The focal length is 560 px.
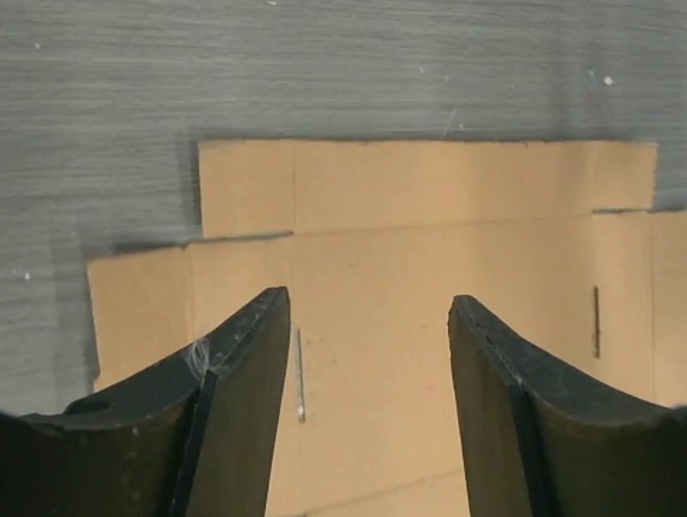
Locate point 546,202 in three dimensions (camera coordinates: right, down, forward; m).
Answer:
(0.160, -0.044, 0.428)

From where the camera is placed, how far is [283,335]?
0.475ft

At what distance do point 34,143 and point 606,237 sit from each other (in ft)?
1.365

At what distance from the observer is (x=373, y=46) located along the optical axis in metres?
0.366

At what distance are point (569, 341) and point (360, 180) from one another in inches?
8.74

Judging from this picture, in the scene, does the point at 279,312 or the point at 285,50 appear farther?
the point at 285,50

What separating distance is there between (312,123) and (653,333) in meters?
0.356

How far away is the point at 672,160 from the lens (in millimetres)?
479

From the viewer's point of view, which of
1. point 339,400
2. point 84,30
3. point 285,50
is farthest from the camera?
point 339,400

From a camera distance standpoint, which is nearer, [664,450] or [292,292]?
[664,450]

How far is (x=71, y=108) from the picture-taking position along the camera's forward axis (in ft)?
0.998

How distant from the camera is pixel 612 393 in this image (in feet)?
0.261

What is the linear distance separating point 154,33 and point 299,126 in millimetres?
98

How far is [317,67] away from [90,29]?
132mm

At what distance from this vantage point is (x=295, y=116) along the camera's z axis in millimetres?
350

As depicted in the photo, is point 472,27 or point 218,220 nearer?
point 218,220

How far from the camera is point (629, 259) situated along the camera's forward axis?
0.465m

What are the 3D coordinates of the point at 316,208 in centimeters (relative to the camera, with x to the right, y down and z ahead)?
(-1.7, -3.2, 35.8)

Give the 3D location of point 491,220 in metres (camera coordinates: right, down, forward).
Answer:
(0.110, -0.029, 0.409)

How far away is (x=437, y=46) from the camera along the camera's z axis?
384 millimetres

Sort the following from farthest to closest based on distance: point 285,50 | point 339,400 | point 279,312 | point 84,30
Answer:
point 339,400, point 285,50, point 84,30, point 279,312

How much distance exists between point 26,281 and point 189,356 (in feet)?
0.812

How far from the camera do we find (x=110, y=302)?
0.318 m
